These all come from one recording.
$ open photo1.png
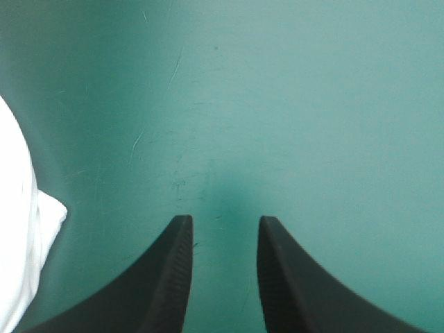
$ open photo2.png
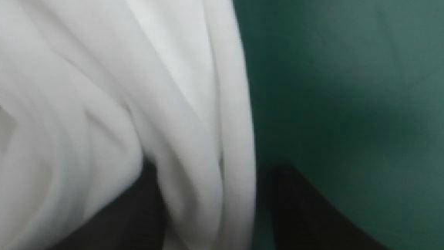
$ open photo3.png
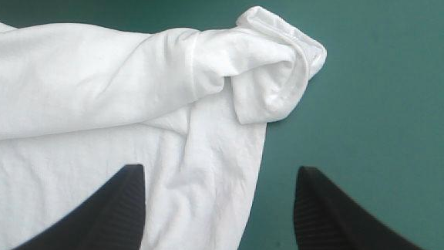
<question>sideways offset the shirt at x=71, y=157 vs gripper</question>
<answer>Left: 13 cm</answer>
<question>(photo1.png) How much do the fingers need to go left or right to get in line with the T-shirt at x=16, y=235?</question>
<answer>Left: 18 cm</answer>
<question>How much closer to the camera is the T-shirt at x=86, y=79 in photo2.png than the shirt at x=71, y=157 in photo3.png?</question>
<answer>24 cm</answer>
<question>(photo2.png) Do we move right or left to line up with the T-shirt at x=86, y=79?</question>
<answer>Left</answer>
